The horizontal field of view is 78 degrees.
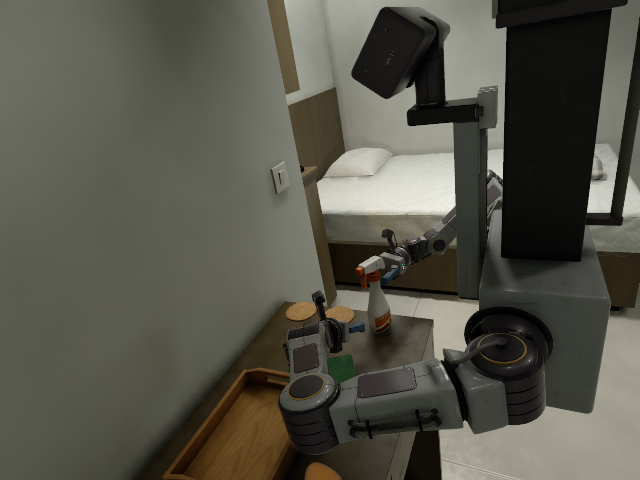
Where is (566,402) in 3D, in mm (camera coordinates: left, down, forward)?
(-366, 241, 589)

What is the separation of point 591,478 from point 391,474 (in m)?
1.073

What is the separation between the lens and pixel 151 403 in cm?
88.2

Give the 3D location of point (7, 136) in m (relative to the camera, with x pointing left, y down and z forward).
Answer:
(0.484, -0.160, 0.615)

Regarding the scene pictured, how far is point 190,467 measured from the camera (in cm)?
83.2

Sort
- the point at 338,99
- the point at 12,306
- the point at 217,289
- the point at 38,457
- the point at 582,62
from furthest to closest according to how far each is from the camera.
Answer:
the point at 338,99
the point at 217,289
the point at 38,457
the point at 12,306
the point at 582,62

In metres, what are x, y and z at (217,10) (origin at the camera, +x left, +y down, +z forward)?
(0.265, -0.593, 1.025)

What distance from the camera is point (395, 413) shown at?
19.88 inches

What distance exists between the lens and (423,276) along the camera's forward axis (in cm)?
245.3

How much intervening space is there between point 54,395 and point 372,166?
2.641 metres

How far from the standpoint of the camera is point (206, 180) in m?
1.012

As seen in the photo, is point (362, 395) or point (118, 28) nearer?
point (362, 395)

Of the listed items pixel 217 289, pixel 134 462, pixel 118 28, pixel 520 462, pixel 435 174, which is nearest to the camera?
pixel 118 28

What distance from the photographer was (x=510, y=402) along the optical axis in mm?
482

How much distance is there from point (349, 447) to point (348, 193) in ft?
6.781

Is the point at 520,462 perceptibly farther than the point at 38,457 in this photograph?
Yes

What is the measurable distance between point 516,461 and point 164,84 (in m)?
1.716

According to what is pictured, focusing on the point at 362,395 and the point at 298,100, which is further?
the point at 298,100

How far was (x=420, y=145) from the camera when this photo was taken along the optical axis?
3.341 meters

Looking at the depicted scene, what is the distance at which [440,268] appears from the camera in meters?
2.379

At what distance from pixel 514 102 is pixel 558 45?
0.250 feet

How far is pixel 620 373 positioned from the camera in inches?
69.39

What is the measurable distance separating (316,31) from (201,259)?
105.84 inches
